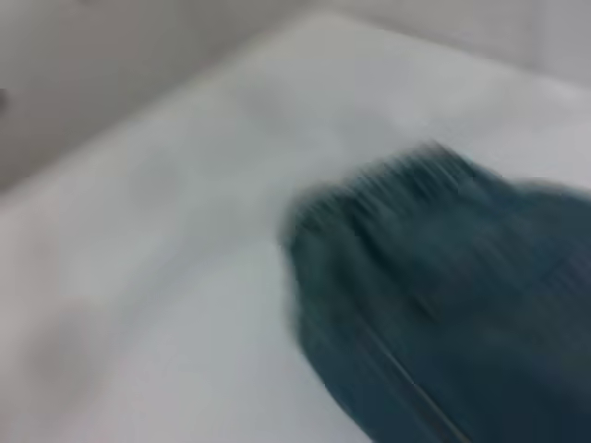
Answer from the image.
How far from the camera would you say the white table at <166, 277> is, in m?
0.461m
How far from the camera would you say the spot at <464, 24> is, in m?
0.542m
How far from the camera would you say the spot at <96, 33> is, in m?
1.080m
